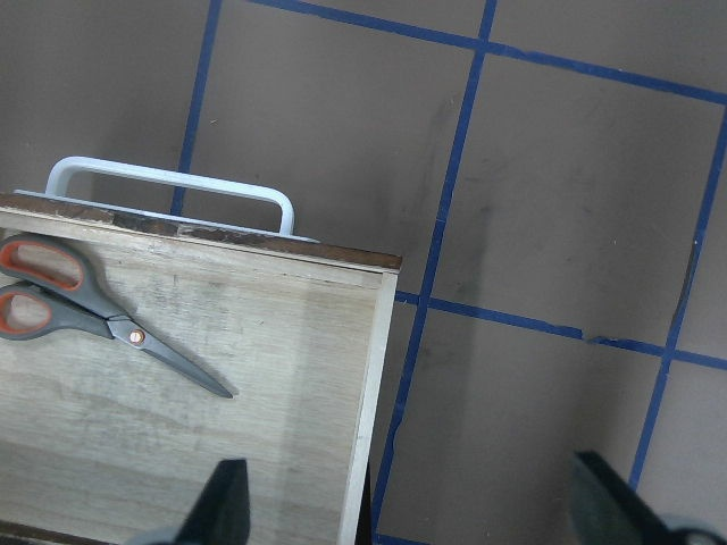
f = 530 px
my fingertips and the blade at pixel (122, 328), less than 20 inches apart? Yes
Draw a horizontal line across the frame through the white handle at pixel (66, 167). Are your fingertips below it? Yes.
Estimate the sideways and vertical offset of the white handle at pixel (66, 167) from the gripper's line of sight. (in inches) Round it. 8 inches to the left and 4 inches up, roughly.
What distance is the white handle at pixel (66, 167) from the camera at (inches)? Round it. About 14 inches.
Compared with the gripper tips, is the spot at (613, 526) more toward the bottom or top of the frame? The spot at (613, 526) is closer to the bottom edge than the gripper tips.
